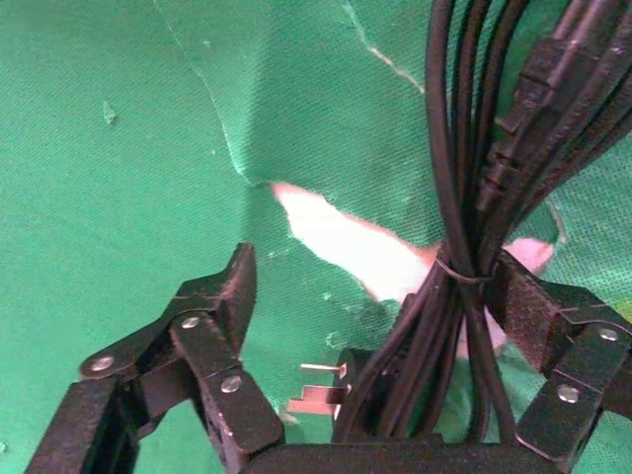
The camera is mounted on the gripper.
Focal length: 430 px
Q1. Give me the depth of the spot at pixel column 122, row 122. [cm] No need to be exact. Digits only.
A1. 19

Q2. Give me the depth of the spot at pixel column 208, row 182. [cm] No need to be exact. Digits only.
A2. 19

Q3. Give me the depth of the spot at pixel column 13, row 181. [cm] No need to be exact. Digits only.
A3. 23

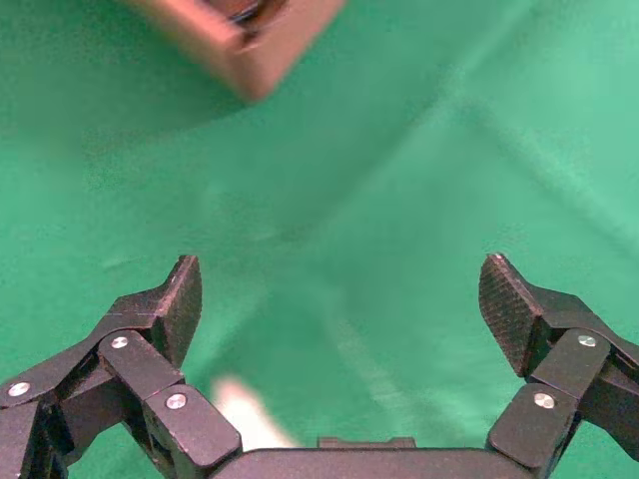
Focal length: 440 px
Q4. Give me the depth of the box at pixel column 240, row 40. [cm] No need to be exact. Digits only.
A4. 18

Q5. Give me the depth of the spot at pixel column 9, row 34. [cm] No need to be exact. Digits only.
A5. 24

Q6. Give me the depth of the spot at pixel column 124, row 311. [cm] No need to be exact. Digits only.
A6. 12

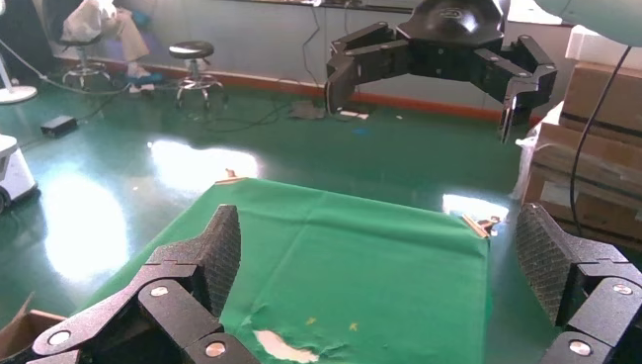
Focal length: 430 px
Q7. Give me the depth of the spot at pixel column 60, row 221. [cm] No need to be exact. Digits only.
A7. 227

Q8. Give me the depth of the spot at pixel column 17, row 43. [cm] No need to be exact. Digits only.
A8. 375

Q9. Give me the depth of the spot at pixel column 315, row 126. [cm] No need to be exact. Digits only.
A9. 318

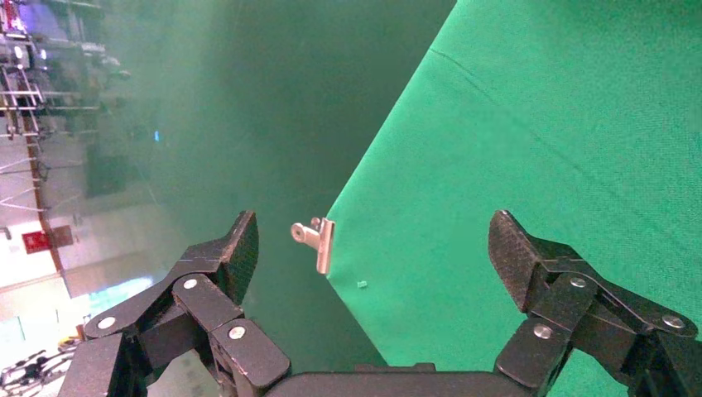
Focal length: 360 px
Q10. Give me the depth of the small metal clip at pixel column 314, row 241. [cm] No need to be exact. Digits only.
A10. 47

Q11. Give me the depth of the spot at pixel column 240, row 319. [cm] No need to be exact. Digits only.
A11. 9

Q12. Give me the depth of the spot at pixel column 305, row 254. [cm] No need to be exact. Digits only.
A12. 49

